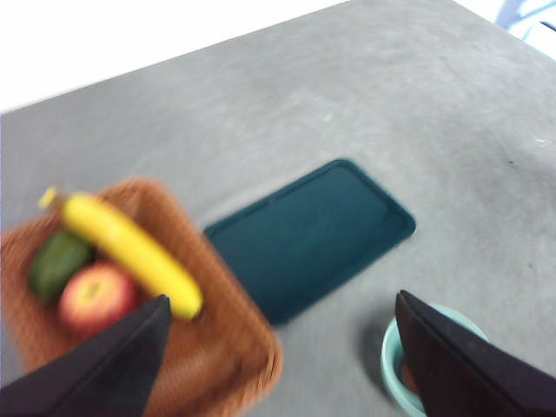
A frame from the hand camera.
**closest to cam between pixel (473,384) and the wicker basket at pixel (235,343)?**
pixel (473,384)

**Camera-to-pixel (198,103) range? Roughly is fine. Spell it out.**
twenty-six inches

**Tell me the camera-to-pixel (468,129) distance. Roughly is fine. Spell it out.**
twenty-seven inches

